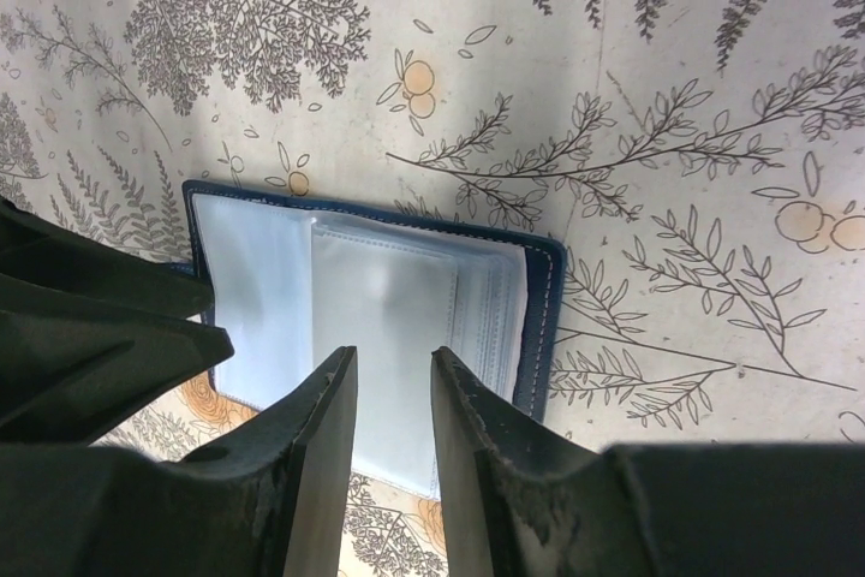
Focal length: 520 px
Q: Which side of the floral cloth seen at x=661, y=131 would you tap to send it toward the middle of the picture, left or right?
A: Right
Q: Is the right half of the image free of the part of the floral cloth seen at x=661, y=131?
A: No
